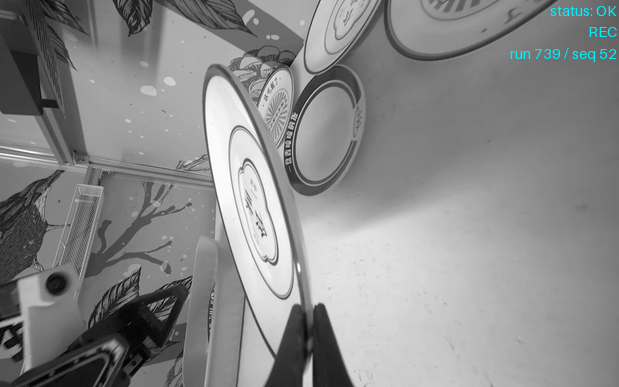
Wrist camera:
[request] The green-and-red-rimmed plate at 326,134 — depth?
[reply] 322 millimetres
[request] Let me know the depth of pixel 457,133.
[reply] 183 millimetres
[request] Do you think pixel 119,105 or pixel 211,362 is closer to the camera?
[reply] pixel 211,362
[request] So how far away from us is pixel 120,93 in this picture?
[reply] 498 millimetres
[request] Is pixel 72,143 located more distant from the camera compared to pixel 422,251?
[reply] yes
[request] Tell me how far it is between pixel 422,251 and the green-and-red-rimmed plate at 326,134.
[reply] 197 millimetres
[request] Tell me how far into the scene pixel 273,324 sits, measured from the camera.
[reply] 161 millimetres
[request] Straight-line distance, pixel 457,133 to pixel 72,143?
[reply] 900 millimetres
